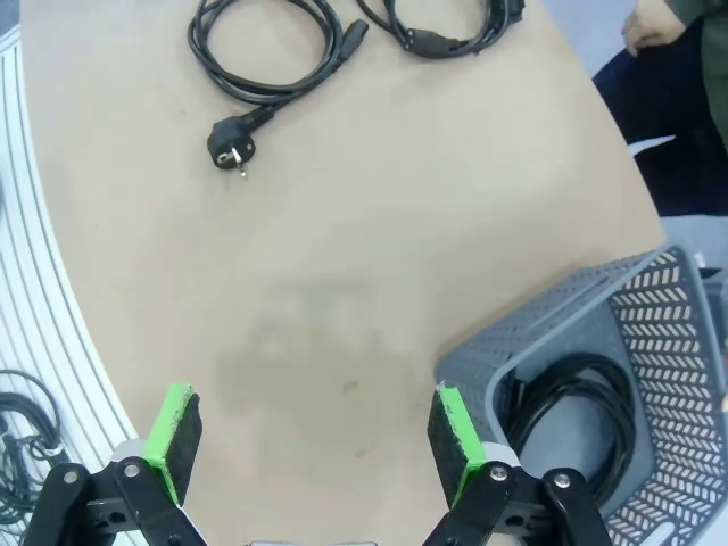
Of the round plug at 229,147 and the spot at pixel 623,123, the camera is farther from the spot at pixel 623,123.
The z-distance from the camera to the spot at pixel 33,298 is 42.6 centimeters.
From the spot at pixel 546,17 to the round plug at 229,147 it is 40.6 centimeters.
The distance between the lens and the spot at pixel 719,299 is 100.2 centimeters.
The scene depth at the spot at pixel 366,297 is 34.5 centimeters.
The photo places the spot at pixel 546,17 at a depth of 39.9 centimeters.
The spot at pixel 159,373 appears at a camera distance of 31.4 centimeters.
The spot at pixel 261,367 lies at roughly 32.8 centimeters from the camera.
